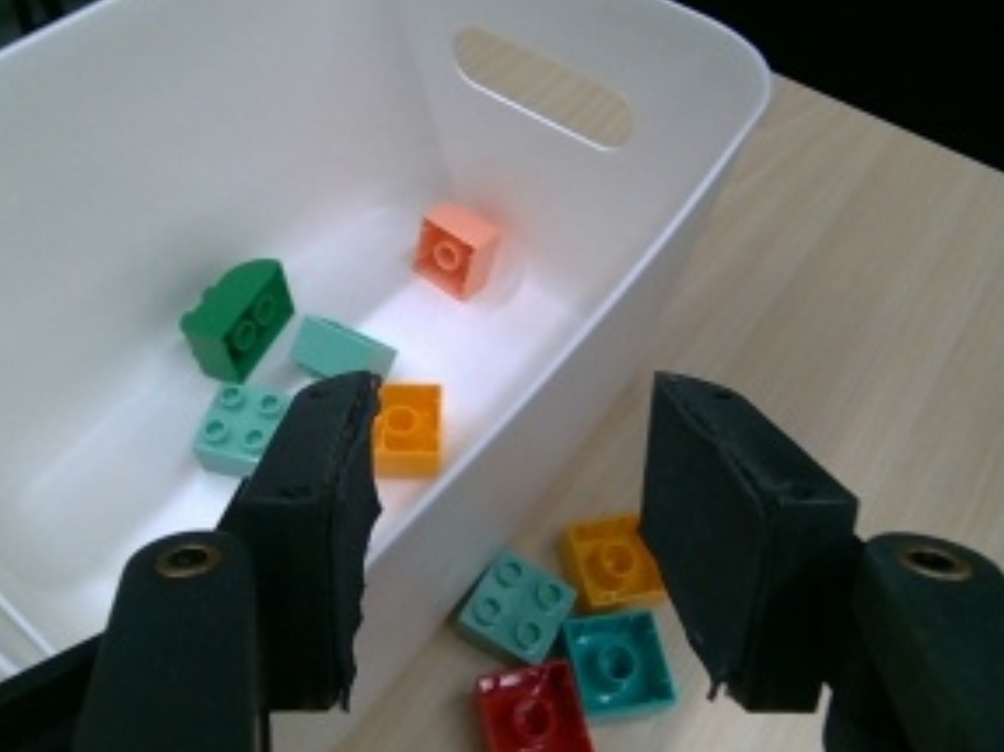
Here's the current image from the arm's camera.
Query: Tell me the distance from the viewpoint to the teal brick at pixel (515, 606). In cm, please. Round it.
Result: About 26cm from the camera.
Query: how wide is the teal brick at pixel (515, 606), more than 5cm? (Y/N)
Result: N.
